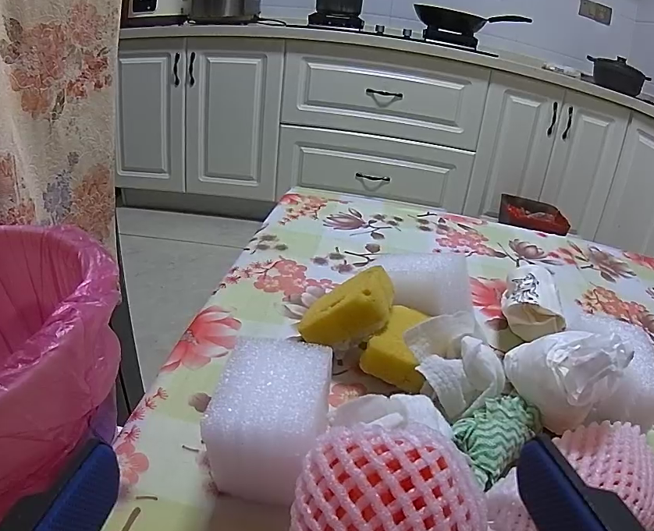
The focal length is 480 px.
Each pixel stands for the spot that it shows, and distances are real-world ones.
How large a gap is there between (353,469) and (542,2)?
2.316 m

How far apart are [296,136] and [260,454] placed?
1648mm

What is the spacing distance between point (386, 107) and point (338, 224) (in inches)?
49.30

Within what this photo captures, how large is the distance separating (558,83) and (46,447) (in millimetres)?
1790

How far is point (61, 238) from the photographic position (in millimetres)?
304

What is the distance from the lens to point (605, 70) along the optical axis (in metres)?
1.574

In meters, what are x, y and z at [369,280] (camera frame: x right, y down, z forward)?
(0.028, 0.010, 0.322)

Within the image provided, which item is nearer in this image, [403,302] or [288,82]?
[403,302]

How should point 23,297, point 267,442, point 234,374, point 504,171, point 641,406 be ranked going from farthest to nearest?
point 504,171, point 23,297, point 641,406, point 234,374, point 267,442

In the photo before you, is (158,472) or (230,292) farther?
(230,292)

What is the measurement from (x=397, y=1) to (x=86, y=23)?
70.29 inches

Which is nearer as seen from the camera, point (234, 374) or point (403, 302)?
point (234, 374)

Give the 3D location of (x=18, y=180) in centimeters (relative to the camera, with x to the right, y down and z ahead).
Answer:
(-30.3, -9.1, 40.1)

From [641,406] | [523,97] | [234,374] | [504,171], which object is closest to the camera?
[234,374]

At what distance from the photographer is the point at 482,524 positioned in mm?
165

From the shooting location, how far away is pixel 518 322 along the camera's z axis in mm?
343

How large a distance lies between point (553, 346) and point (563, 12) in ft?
7.230

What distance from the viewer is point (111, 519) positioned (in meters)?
0.205

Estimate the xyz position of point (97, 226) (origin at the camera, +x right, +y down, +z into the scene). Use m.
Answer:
(-0.320, -0.060, 0.621)

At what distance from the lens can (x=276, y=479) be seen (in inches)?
8.30

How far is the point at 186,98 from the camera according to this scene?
5.636 feet

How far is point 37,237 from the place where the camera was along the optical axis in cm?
31.4

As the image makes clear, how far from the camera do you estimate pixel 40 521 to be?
0.230ft
